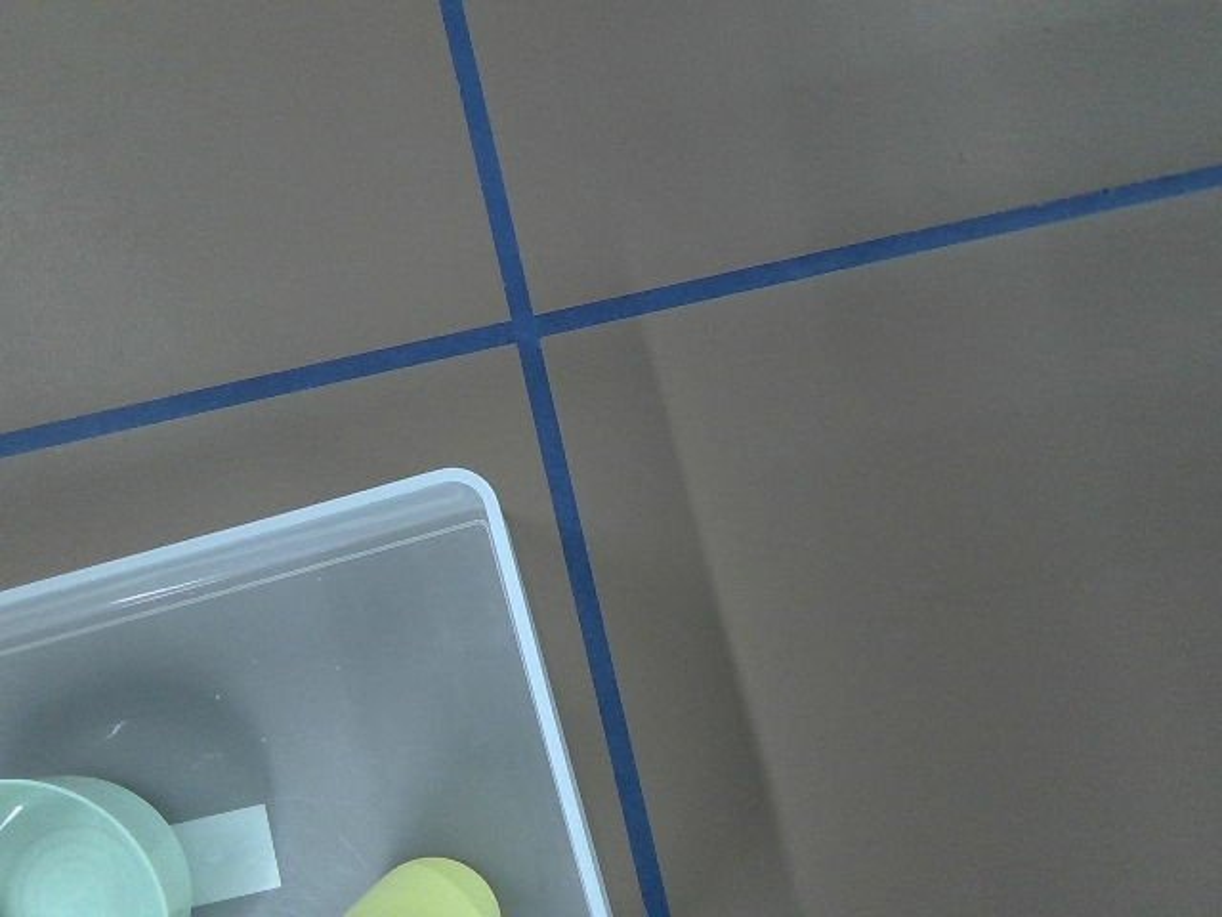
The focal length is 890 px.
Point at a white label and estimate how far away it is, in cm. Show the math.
Location: (230, 849)
Endpoints: (189, 865), (273, 845)
Apparent span = sqrt((273 - 189)**2 + (865 - 845)**2) = 86 px
Real span ~ 3.6 cm
Distance from the camera = focal length * real span / apparent span = 890 * 3.6 / 86 = 37.3 cm
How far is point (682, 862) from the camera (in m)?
0.374
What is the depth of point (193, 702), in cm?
37.2
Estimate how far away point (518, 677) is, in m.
0.375
